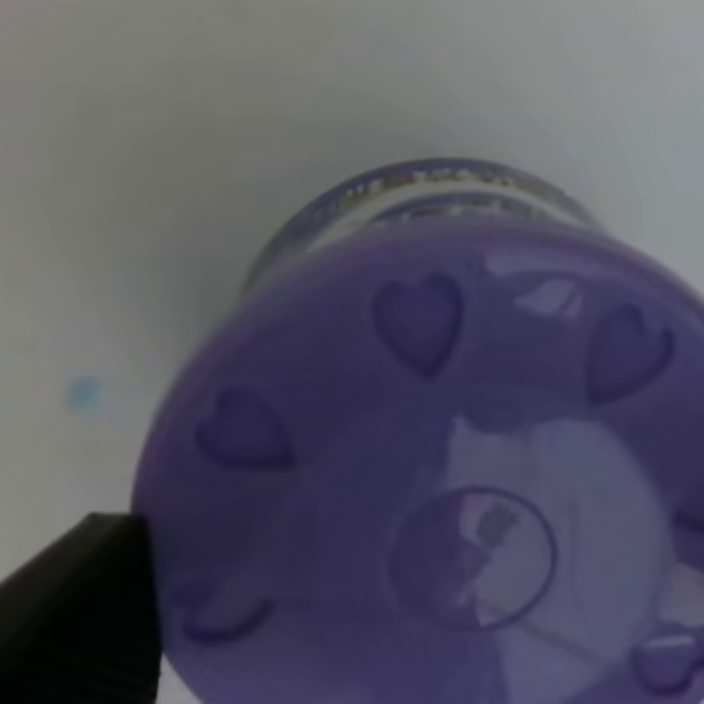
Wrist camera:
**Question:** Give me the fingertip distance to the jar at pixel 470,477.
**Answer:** Roughly 1.9 cm.

